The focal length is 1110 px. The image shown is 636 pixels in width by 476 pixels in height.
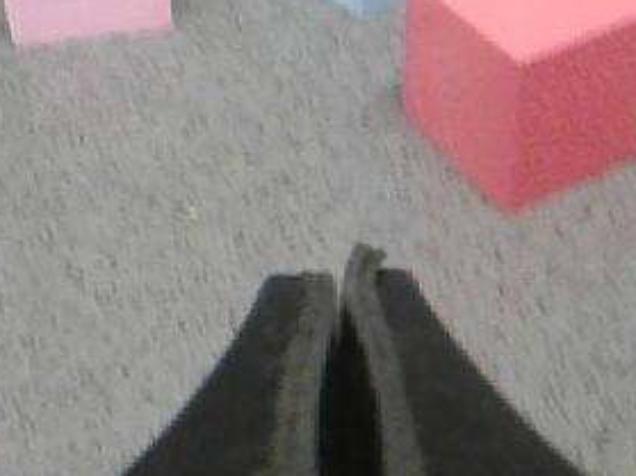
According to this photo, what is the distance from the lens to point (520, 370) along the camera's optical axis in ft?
1.033

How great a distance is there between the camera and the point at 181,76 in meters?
0.416

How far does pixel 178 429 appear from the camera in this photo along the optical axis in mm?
87

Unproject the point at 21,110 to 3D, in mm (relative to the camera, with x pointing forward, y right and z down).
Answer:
(404, -107, -46)

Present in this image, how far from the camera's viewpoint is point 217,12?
0.446m

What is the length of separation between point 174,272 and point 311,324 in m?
0.242

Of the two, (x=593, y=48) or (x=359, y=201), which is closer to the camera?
(x=593, y=48)

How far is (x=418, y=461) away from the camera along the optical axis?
3.16 inches

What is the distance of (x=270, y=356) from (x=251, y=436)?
0.051ft

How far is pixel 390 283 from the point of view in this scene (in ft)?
0.377

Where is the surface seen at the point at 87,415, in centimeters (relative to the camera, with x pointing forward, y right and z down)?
(30.8, -6.1, 4.6)

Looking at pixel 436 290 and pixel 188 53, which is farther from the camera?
pixel 188 53

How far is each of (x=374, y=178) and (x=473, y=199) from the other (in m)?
0.033

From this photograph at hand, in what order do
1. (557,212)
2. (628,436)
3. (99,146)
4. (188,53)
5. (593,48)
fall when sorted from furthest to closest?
(188,53)
(99,146)
(557,212)
(593,48)
(628,436)

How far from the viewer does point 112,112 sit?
0.401 m

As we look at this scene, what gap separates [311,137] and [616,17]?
0.369ft

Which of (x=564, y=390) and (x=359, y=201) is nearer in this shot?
(x=564, y=390)

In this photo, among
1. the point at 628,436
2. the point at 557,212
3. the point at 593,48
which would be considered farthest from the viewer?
the point at 557,212

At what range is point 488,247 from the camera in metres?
0.347

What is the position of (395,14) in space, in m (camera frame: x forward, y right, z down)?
(0.441, 0.031, -0.089)

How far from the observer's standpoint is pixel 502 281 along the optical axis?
0.337 metres

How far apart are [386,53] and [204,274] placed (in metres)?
0.128
